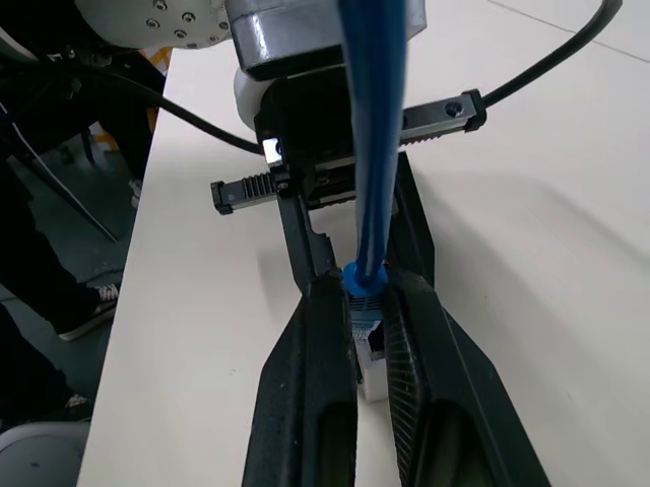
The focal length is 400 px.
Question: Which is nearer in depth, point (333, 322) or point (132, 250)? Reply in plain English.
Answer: Point (333, 322) is the nearer one.

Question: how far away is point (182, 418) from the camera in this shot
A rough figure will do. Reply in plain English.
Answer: Its depth is about 15 centimeters.

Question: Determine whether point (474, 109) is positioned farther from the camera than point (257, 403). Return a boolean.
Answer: True

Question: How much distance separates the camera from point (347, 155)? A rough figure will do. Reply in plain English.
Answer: About 13 centimeters from the camera.

